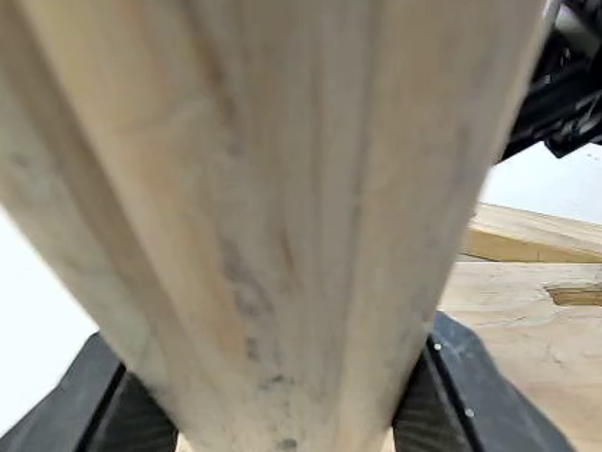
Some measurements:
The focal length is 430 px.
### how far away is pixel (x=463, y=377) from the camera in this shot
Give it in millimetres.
60 millimetres.

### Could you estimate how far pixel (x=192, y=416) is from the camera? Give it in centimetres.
It's about 7 centimetres away.

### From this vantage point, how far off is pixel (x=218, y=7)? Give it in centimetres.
Approximately 3 centimetres.

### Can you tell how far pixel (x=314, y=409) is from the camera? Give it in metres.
Its depth is about 0.06 metres.

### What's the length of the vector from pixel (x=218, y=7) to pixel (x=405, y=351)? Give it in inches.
~2 inches

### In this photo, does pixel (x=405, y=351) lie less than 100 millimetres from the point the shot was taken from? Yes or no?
Yes.

